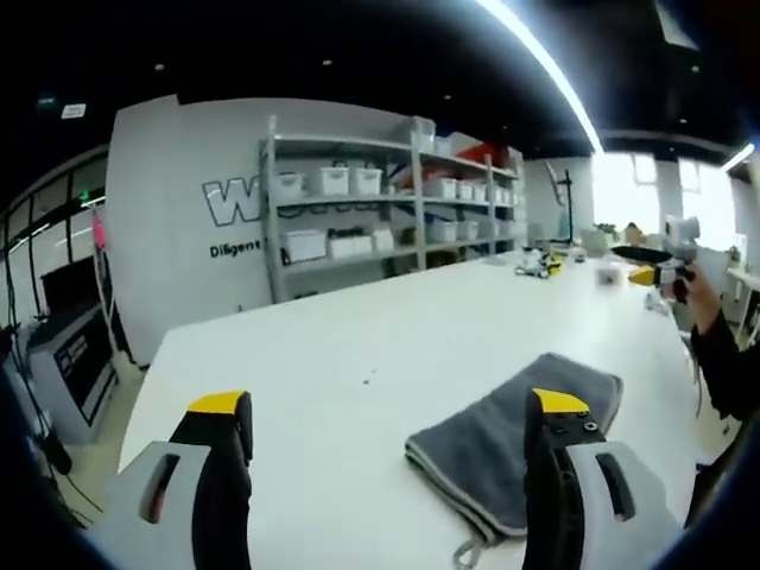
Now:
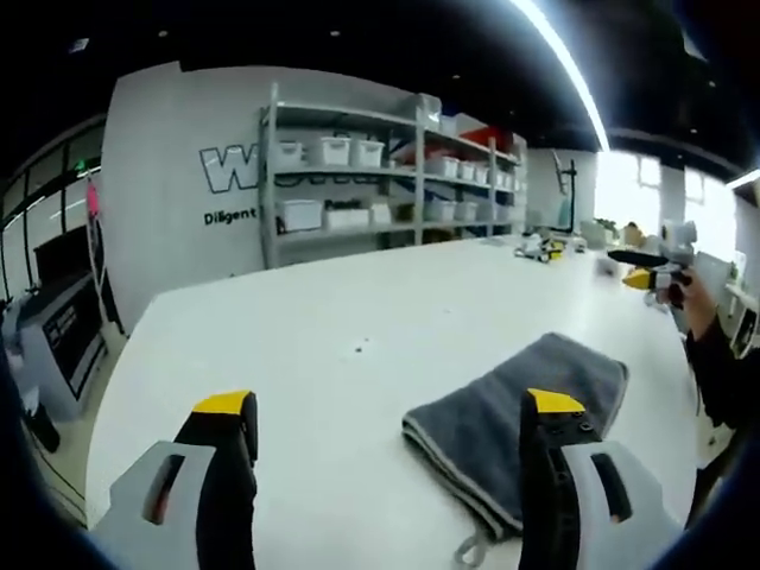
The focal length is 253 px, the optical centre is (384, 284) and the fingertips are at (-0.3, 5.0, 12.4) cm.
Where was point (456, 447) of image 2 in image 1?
[453, 465]
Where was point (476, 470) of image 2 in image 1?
[471, 485]
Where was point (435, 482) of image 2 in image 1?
[434, 497]
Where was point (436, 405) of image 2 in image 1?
[436, 429]
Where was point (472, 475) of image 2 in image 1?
[467, 489]
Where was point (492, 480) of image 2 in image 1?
[484, 492]
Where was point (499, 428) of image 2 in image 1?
[492, 446]
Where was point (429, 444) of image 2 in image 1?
[429, 464]
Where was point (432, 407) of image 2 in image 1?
[432, 431]
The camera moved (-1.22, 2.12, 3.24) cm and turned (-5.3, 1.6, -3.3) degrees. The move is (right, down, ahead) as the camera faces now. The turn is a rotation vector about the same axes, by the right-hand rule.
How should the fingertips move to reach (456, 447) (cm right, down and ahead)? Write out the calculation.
Match in image 1: (453, 465)
Lens distortion: noticeable, but triangulation still works here
With the camera's turn undone = (453, 465) rotated by (5.3, -1.6, 3.3) degrees = (432, 434)
Disparity in x = 432 - 456 = -24 px
Pixels from centre = 432 - 384 = 48 px
Depth = (focal length × move right - pixels from centre × move ahead) / disparity = (253 × (-1.22) - 48 × 3.24) / (-24) = (-308.66 - 155.52) / (-24) = -464.18 / (-24) = 19.3 cm
Right of the camera ≈ 6.8 cm
Down from the camera ≈ 15.2 cm
From the fingertips = (right, down, depth) - fingertips = (6.8, 15.2, 19.3) - (-0.3, 5.0, 12.4) = (7.1, 10.2, 6.9) cm
Between the fingers? no
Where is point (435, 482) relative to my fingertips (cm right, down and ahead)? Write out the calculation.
Match in image 1: (434, 497)
Lens distortion: too large to triangulate
Estimated depth ≈ 17.7 cm
Right of the camera ≈ 4.8 cm
Down from the camera ≈ 18.5 cm
From the fingertips = (right, down, depth) - fingertips = (4.8, 18.5, 17.7) - (-0.3, 5.0, 12.4) = (5.1, 13.5, 5.3) cm
Between the fingers? no
